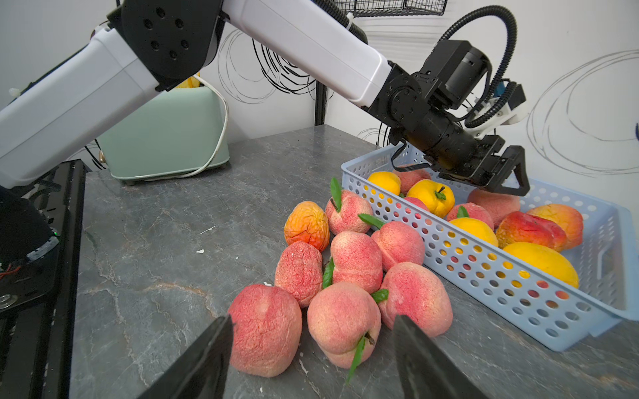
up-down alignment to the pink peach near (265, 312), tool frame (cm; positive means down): 8.0
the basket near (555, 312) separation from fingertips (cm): 28.5
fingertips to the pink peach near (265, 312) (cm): 11.4
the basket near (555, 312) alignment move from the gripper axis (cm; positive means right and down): [24.5, 11.0]
